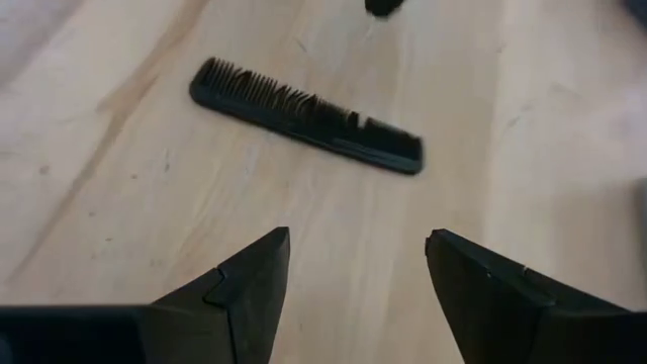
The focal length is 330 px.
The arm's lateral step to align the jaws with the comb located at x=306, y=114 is 0.021 m left.
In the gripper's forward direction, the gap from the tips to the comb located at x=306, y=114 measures 0.084 m.
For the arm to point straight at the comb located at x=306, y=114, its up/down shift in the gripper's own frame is 0.028 m up.
